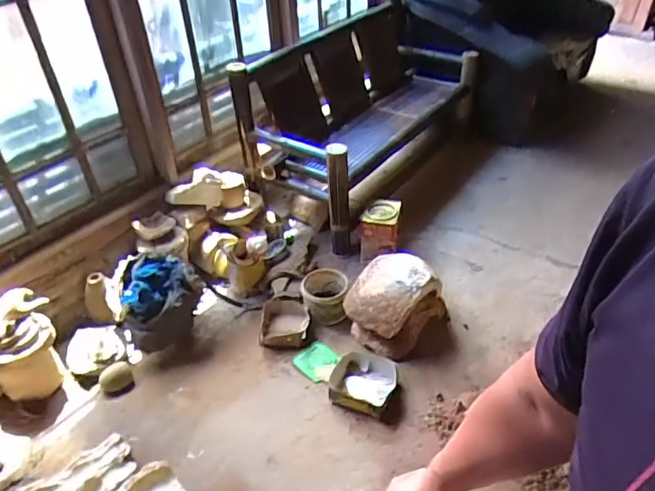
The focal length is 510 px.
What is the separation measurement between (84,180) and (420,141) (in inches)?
58.06

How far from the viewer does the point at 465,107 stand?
2.591 metres

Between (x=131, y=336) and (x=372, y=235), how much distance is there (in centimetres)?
99.0

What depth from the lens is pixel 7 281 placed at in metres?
1.712

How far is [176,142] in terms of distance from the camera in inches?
87.54

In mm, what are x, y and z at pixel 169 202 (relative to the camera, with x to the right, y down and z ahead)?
(-638, -173, 2058)

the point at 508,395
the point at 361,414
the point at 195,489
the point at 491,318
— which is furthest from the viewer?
the point at 491,318

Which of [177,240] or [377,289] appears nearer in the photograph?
[377,289]

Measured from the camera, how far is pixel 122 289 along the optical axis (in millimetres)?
1767

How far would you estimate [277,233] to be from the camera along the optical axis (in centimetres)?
234.3

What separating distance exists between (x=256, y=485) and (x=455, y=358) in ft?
2.587

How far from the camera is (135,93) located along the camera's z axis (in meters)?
1.813

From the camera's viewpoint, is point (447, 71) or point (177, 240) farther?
point (447, 71)

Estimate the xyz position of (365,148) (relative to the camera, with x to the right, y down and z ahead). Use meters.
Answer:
(0.164, -0.419, 2.215)

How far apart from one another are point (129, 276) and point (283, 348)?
1.941 feet

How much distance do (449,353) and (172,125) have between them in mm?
1421

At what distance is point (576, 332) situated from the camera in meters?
0.303

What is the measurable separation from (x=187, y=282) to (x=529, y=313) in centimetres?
126.5

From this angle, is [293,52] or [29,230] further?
[293,52]

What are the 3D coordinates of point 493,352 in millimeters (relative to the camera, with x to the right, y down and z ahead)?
(585, 378, 1799)

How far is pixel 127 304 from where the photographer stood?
173.6 cm

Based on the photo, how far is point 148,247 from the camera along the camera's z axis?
6.115 feet

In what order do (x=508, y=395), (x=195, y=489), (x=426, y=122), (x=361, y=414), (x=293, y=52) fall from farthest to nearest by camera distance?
(x=426, y=122) → (x=293, y=52) → (x=361, y=414) → (x=195, y=489) → (x=508, y=395)
